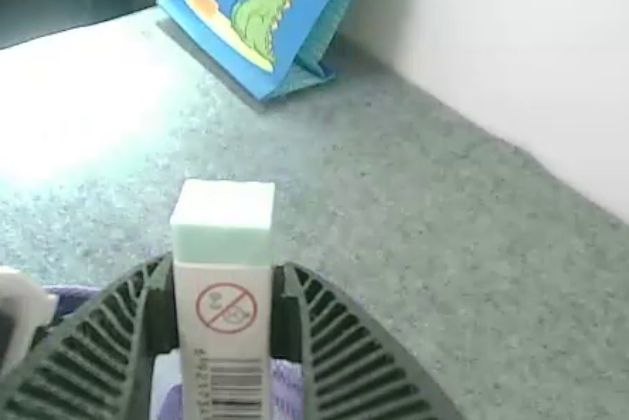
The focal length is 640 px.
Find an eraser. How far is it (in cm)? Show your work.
Pixel: (225, 361)
Endpoints: (178, 337), (269, 338)
Size in the image = √((269 - 178)² + (338 - 337)²) = 91 px
Real size ≈ 1.7 cm
Distance from the camera = focal length · real size / size in the image = 640 · 1.7 / 91 = 12.0 cm
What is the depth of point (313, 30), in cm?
53.5
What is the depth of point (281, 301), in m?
0.120
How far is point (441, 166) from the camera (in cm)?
49.2
